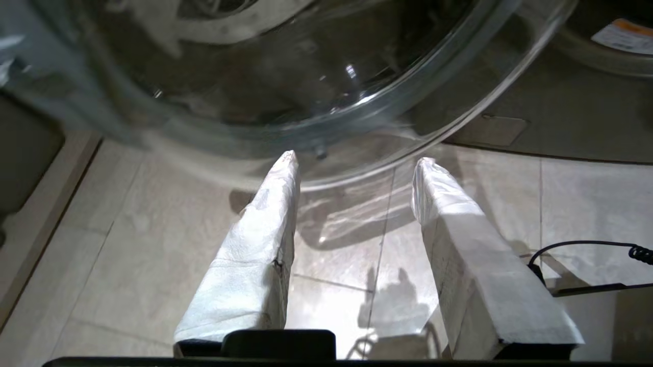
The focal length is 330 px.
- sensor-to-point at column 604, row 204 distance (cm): 72
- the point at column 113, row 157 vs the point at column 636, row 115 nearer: point at column 636, row 115
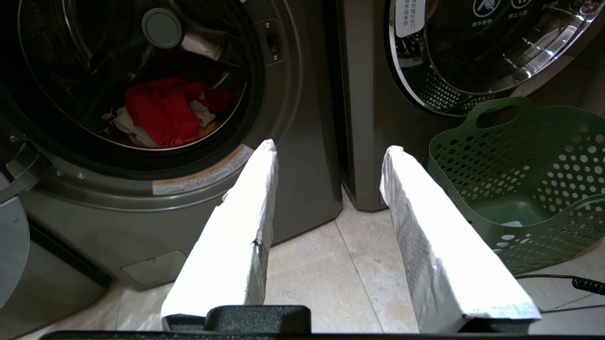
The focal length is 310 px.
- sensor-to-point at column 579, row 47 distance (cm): 67
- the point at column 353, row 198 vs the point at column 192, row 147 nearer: point at column 192, row 147
